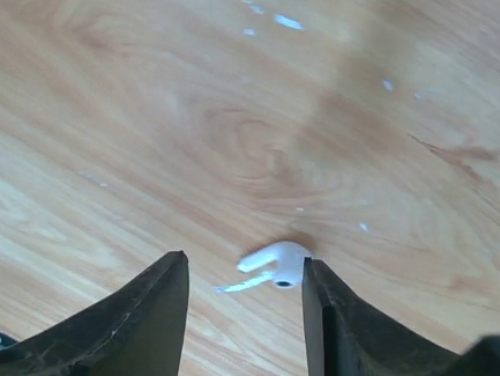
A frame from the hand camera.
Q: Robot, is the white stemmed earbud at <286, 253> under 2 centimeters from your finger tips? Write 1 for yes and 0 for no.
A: 0
